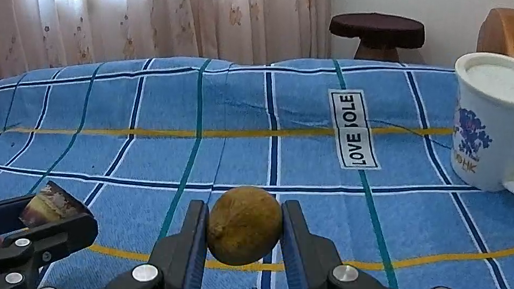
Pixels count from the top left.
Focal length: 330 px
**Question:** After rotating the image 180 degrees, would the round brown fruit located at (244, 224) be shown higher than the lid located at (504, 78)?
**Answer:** Yes.

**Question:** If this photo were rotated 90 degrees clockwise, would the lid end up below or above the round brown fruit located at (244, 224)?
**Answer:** Below.

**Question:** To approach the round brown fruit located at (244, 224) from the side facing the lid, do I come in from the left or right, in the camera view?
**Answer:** Right.

